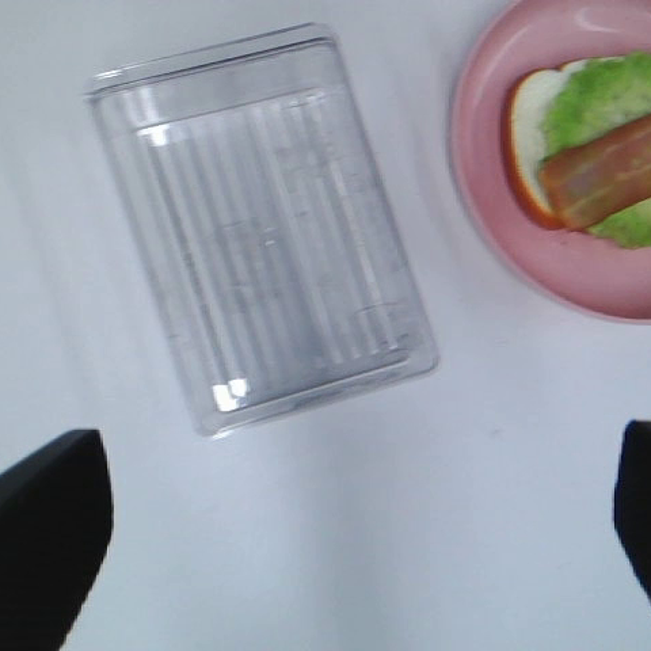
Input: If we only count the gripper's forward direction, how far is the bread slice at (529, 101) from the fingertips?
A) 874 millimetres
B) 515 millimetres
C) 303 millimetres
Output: C)
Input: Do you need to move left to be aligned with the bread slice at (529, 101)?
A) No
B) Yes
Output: A)
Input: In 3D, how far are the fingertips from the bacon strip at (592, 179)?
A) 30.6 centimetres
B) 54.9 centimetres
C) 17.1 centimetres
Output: A)
